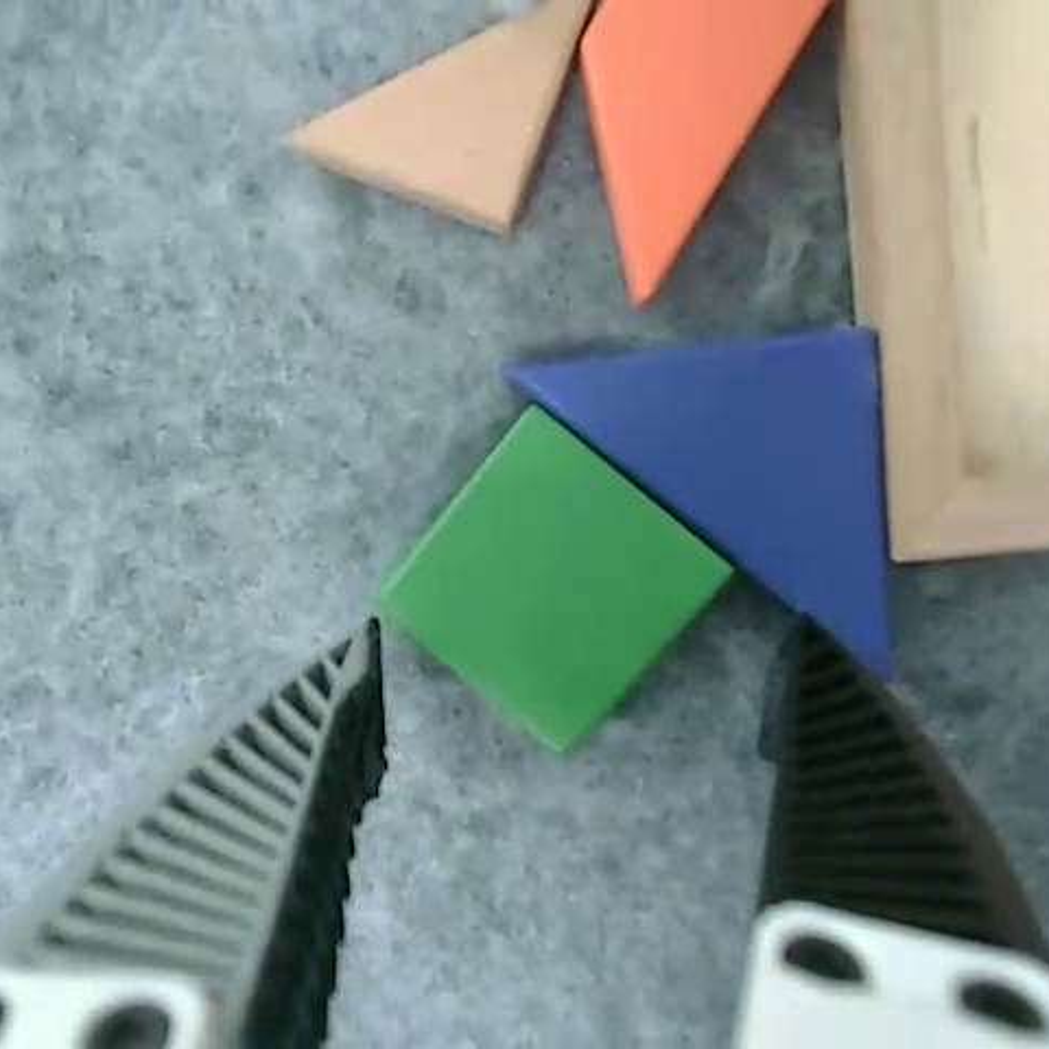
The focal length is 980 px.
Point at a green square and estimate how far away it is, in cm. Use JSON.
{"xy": [551, 584], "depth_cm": 13.5}
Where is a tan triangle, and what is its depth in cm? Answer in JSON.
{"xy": [444, 136], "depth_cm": 13.3}
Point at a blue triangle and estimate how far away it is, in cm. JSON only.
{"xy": [750, 438], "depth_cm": 13.1}
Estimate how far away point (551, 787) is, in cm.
14.7
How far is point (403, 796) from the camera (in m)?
0.149
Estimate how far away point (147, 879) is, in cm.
8.6
